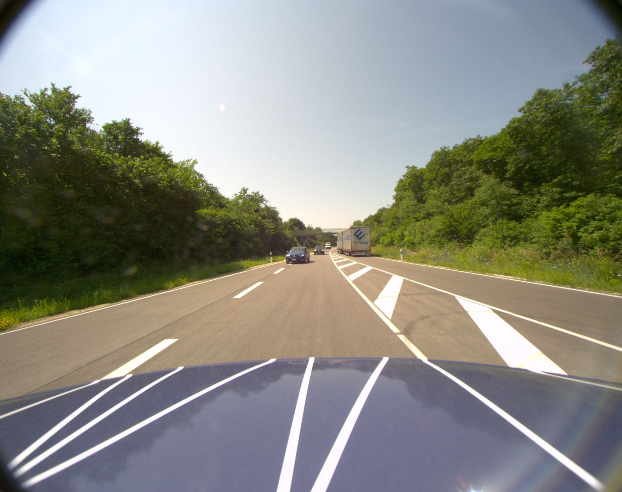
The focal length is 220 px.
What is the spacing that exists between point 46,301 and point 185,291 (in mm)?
3826

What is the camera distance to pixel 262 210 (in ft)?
122

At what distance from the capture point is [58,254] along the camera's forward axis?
954cm

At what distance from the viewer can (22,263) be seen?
30.1 feet

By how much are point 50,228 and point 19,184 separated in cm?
229

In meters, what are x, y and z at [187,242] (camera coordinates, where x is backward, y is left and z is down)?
(-17.09, 9.76, -0.46)

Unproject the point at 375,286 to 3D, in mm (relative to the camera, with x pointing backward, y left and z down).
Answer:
(-8714, -2518, 1503)

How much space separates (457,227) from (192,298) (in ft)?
75.3

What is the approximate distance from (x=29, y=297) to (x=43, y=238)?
2.53 meters

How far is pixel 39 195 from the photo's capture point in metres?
8.36

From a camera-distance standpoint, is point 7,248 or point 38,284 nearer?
point 7,248

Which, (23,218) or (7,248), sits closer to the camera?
(7,248)

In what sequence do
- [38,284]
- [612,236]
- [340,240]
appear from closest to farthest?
[38,284], [612,236], [340,240]

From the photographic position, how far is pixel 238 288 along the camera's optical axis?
922cm

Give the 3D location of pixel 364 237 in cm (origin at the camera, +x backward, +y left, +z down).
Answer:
(-2725, -653, -129)

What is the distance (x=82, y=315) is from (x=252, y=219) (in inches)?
934

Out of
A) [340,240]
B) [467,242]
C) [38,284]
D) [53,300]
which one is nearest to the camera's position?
[53,300]

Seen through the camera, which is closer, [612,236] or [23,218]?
[23,218]

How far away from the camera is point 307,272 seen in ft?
46.0

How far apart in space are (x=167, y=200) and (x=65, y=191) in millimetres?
4474

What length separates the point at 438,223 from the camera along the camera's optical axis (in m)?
25.1

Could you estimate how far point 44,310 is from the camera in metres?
6.58

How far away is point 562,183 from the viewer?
2016cm
